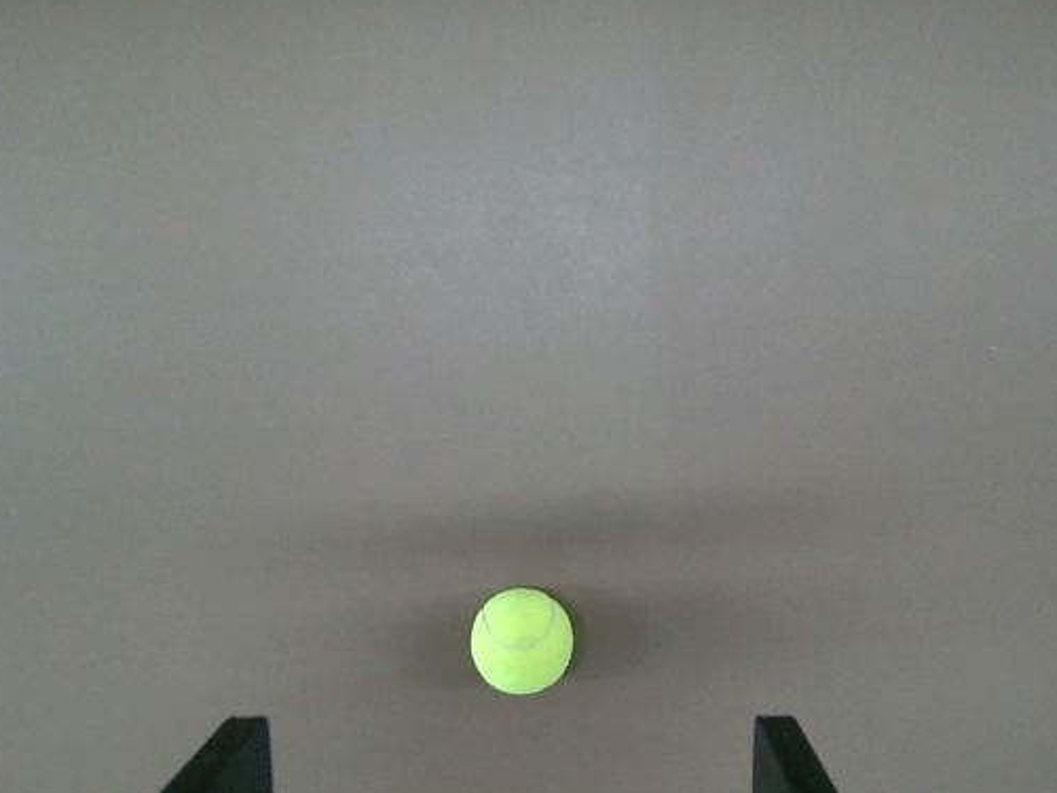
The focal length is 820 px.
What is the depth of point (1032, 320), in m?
0.531
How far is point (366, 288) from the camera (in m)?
0.535
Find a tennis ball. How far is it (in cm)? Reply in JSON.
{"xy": [521, 639], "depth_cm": 49.5}
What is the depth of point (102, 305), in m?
0.538
